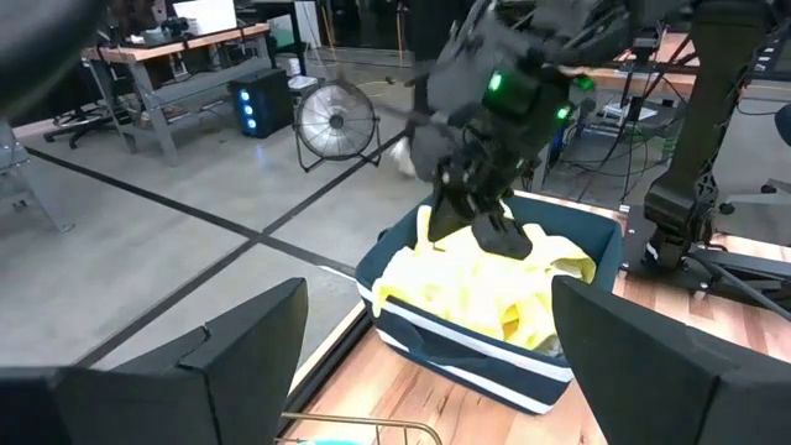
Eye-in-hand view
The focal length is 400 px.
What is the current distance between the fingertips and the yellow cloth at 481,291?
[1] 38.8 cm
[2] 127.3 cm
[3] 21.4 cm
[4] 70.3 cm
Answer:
1
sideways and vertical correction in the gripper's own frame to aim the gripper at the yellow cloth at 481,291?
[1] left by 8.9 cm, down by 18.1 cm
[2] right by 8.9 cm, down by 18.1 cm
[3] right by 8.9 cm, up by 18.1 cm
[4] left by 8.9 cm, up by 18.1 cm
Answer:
2
